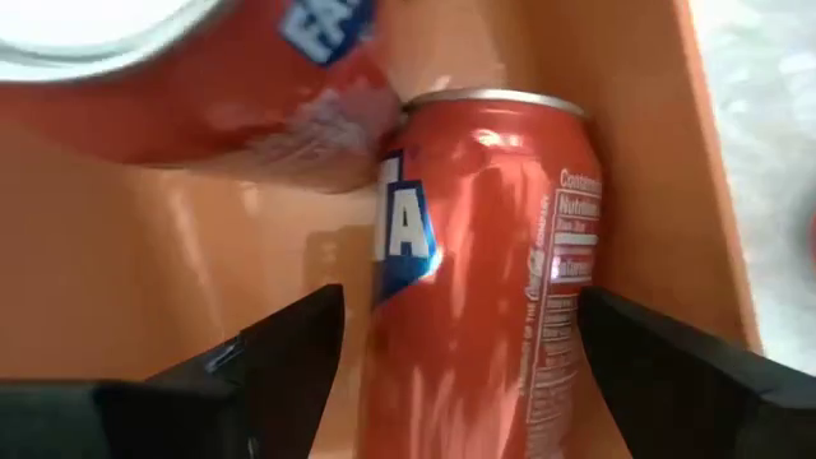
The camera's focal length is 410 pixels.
Measured from the fingertips, the upright red can at <491, 255> is 2.5 cm away.
